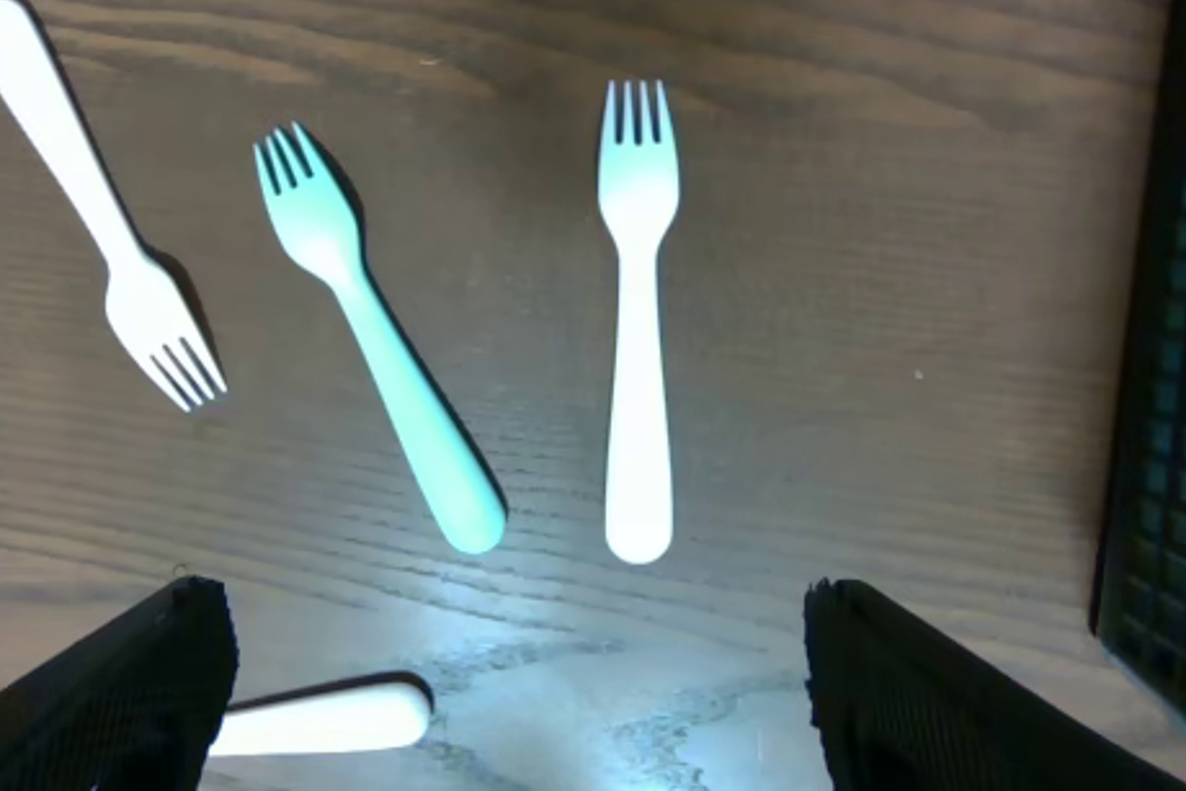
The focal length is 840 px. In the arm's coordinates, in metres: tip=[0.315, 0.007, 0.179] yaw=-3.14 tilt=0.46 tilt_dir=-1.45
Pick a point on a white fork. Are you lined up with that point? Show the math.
White fork: pixel (150, 315)
Spot straight below the gripper: (539, 426)
Gap right in the picture ~ -0.133 m
Gap up in the picture ~ 0.035 m
Picture right, in the arm's axes = (cos(yaw), sin(yaw)) = (cos(-3.14), sin(-3.14)) = (-1.000, -0.002)
Picture up, in the arm's axes = (-sin(yaw), cos(yaw)) = (0.002, -1.000)
Move = gap right * picture right + gap up * picture up = -0.133 * (-1.000, -0.002) + 0.035 * (0.002, -1.000) = (0.133, -0.035) m
Goal = tip + move = (0.315, 0.007) + (0.133, -0.035) = (0.448, -0.028) m
Distance to move = sqrt(0.133**2 + (-0.035)**2) = 0.138 m
Lined up (within 0.02 m)? 0.138 >= 0.02, so no
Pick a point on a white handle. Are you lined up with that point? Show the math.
White handle: pixel (6, 39)
Spot straight below the gripper: (539, 426)
Gap right in the picture ~ -0.188 m
Gap up in the picture ~ 0.131 m
Picture right, in the arm's axes = (cos(yaw), sin(yaw)) = (cos(-3.14), sin(-3.14)) = (-1.000, -0.002)
Picture up, in the arm's axes = (-sin(yaw), cos(yaw)) = (0.002, -1.000)
Move = gap right * picture right + gap up * picture up = -0.188 * (-1.000, -0.002) + 0.131 * (0.002, -1.000) = (0.188, -0.131) m
Goal = tip + move = (0.315, 0.007) + (0.188, -0.131) = (0.503, -0.124) m
Distance to move = sqrt(0.188**2 + (-0.131)**2) = 0.229 m
Lined up (within 0.02 m)? 0.229 >= 0.02, so no
